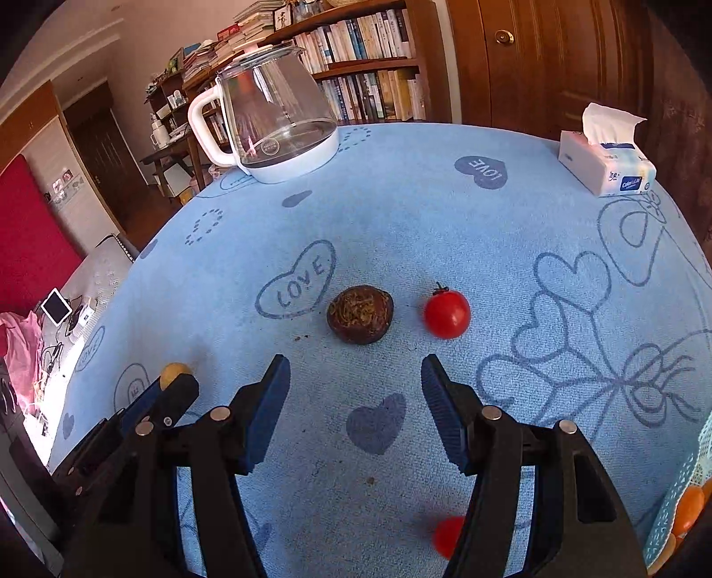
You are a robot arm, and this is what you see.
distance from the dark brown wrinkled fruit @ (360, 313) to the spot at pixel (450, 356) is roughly 60 mm
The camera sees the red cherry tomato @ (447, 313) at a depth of 150 mm.
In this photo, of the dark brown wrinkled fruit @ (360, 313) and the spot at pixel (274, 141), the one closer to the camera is the dark brown wrinkled fruit @ (360, 313).
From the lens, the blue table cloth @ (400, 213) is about 240 mm away.
